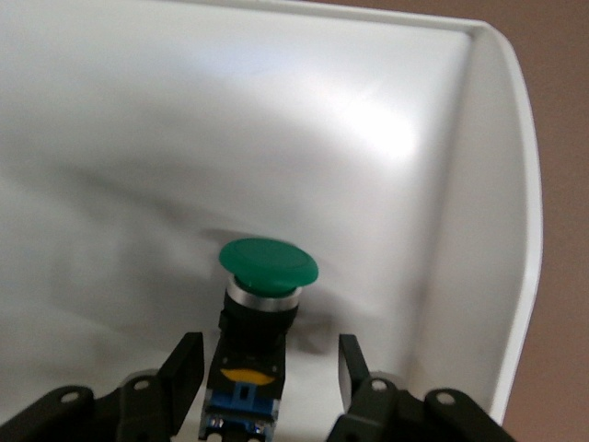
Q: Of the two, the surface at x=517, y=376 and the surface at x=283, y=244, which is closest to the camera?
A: surface at x=283, y=244
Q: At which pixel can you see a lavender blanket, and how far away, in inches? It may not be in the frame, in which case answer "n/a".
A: n/a
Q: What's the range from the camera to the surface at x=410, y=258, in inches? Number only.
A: 6.4
